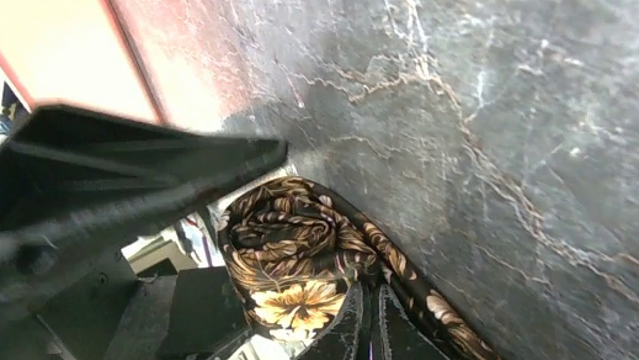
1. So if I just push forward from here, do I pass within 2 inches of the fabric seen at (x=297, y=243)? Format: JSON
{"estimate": true}
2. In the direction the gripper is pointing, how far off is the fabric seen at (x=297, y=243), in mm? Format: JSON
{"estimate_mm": 7}
